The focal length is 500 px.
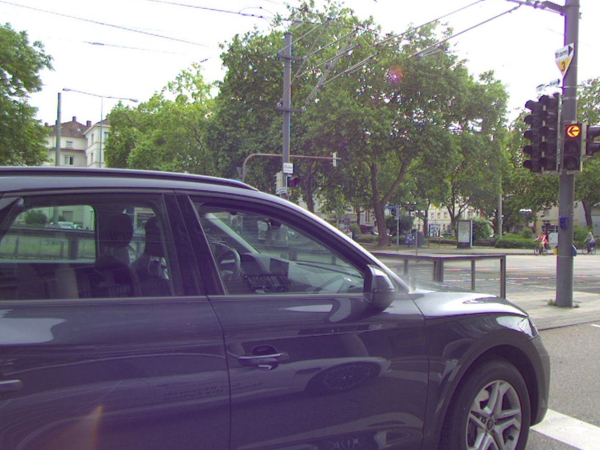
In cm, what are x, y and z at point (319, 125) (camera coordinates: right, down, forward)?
(134, -690, 3606)

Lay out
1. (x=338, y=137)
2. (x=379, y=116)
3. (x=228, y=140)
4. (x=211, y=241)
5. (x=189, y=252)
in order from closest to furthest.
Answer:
(x=189, y=252)
(x=211, y=241)
(x=379, y=116)
(x=338, y=137)
(x=228, y=140)

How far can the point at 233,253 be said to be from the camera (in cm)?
387

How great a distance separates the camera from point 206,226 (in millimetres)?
3396

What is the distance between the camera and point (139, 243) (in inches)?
80.7

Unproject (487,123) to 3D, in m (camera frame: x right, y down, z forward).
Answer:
(15.96, -8.37, 43.67)

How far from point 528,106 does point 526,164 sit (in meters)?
1.05

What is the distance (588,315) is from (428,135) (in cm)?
2916

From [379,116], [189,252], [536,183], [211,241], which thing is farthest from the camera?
[536,183]

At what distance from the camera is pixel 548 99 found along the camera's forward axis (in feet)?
30.2

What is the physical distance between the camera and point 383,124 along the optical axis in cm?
3460

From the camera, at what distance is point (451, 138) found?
122 ft

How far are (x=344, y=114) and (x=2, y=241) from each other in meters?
33.9

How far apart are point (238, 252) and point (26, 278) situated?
4.60 feet

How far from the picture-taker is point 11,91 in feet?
114

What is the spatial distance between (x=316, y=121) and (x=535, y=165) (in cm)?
2712

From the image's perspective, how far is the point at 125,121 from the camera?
6421 cm

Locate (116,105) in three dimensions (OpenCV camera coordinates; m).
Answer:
(-23.49, -14.63, 62.41)

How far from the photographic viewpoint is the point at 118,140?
201 ft

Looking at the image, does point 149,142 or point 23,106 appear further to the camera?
point 149,142

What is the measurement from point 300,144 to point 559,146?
32.9 metres

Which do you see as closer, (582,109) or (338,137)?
(338,137)

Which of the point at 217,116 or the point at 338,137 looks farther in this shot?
the point at 217,116
